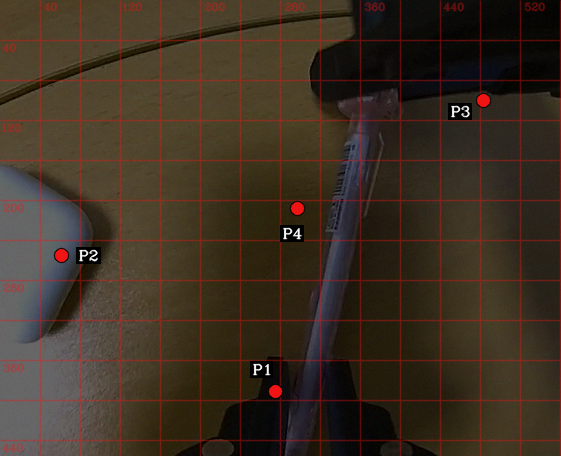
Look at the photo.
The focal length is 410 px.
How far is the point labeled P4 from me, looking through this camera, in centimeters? 14.6 centimeters
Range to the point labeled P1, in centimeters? 9.7 centimeters
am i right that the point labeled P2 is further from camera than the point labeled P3 No
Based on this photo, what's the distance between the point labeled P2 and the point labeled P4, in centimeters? 8.1 centimeters
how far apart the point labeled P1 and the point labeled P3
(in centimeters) 17.5 centimeters
